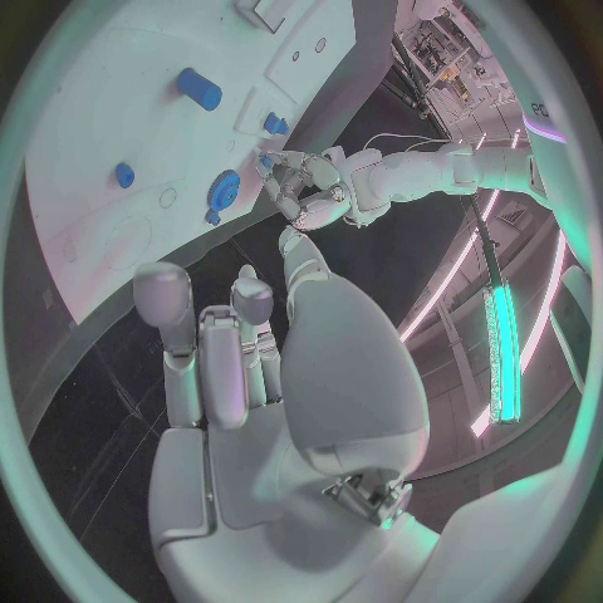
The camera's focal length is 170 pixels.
**Question:** does the spot at 383,273 sit closer to the lens than the spot at 297,133 does
**Answer:** no

**Question:** What's the distance to the spot at 329,112 from the camera position in centimeters?
**Answer:** about 33cm

**Question:** Is it the case that the spot at 396,277 is closer to the camera than the spot at 210,167?
**Answer:** no

**Question:** Which is closest to the camera between the spot at 429,222 and the spot at 444,346?
**Answer:** the spot at 429,222

**Question:** What's the length of the vector from the spot at 429,222 to the spot at 444,346 in centimeters?
**Answer:** about 196cm

